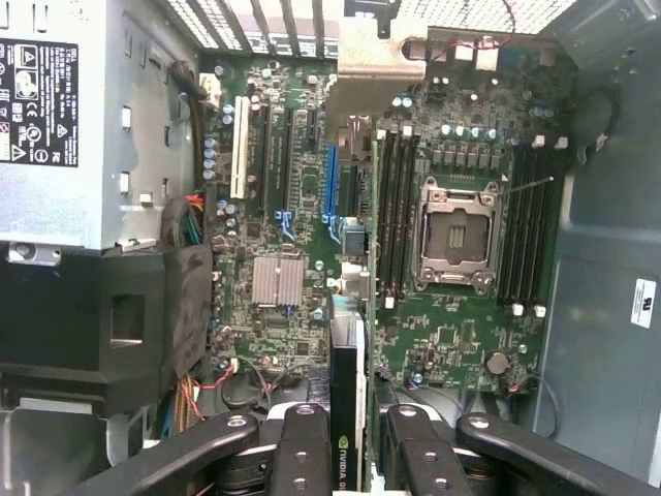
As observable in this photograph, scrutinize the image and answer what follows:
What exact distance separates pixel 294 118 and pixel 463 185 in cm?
16.0

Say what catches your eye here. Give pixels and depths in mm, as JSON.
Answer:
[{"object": "CPU socket", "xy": [455, 234], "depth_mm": 363}, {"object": "gpu", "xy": [345, 402], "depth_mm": 121}, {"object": "motherboard", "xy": [280, 341], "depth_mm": 377}]

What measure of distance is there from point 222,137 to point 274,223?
8.8 centimetres

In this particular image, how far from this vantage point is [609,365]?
286 millimetres

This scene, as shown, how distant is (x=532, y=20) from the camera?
0.29m

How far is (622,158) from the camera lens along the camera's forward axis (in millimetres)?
292

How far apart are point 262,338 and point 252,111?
0.666 feet

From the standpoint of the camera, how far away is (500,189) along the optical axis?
1.185 ft

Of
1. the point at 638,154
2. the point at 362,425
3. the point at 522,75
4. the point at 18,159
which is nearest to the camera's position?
the point at 362,425

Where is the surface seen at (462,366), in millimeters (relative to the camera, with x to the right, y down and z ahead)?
(124, 106, 379)

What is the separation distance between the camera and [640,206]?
270 mm

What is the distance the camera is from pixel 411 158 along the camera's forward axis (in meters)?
0.36

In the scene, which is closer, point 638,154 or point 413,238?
point 638,154

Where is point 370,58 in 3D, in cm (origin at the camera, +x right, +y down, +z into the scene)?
(1.1, -5.2, 10.8)

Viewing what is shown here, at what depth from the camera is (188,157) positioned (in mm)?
346

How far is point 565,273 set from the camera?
1.151 ft

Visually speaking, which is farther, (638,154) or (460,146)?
(460,146)

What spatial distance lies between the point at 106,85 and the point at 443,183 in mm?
265
